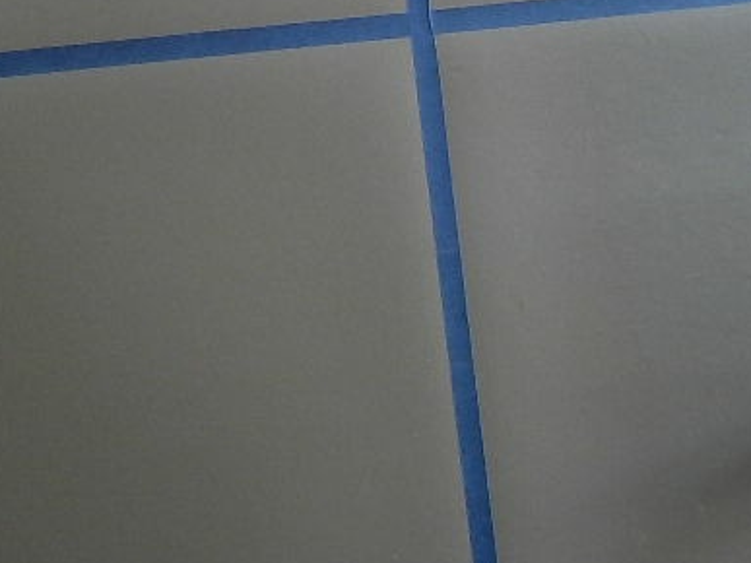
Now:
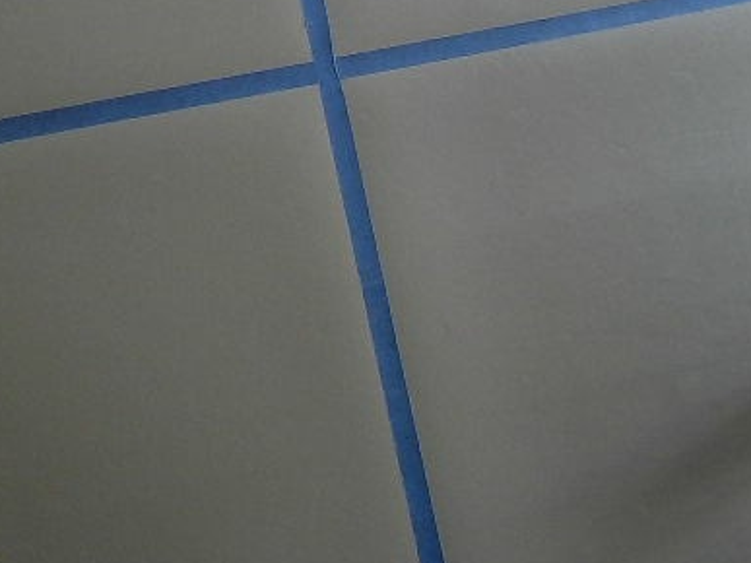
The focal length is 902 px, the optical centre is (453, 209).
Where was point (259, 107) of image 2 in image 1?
[346, 56]
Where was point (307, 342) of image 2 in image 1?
[376, 306]
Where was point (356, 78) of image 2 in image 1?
[450, 34]
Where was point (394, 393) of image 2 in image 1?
[460, 366]
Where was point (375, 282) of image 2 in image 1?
[451, 251]
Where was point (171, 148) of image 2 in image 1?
[253, 91]
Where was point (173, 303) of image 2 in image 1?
[243, 253]
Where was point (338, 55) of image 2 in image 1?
[434, 8]
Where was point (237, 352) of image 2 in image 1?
[304, 309]
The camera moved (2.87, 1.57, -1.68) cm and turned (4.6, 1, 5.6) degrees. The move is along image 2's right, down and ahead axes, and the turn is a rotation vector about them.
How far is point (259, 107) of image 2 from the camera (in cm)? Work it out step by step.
Match in image 1: (346, 56)
Lens distortion: small
With the camera's turn undone = (346, 56) rotated by (-4.6, -1, -5.6) degrees = (320, 141)
Shift in x = 320 − 259 = 61 px
Pixels from centre = 320 − 453 = -133 px
Depth = (focal length × move right − pixels from centre × move ahead) / shift = (902 × 2.87 − (-133) × (-1.68)) / 61 = (2588.74 − 223.44) / 61 = 2365.3 / 61 = 38.8 cm
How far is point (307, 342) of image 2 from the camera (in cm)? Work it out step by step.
Match in image 1: (376, 306)
Lens distortion: small
With the camera's turn undone = (376, 306) rotated by (-4.6, -1, -5.6) degrees = (373, 388)
Shift in x = 373 − 307 = 66 px
Pixels from centre = 373 − 453 = -80 px
Depth = (focal length × move right − pixels from centre × move ahead) / shift = (902 × 2.87 − (-80) × (-1.68)) / 66 = (2588.74 − 134.4) / 66 = 2454.34 / 66 = 37.2 cm
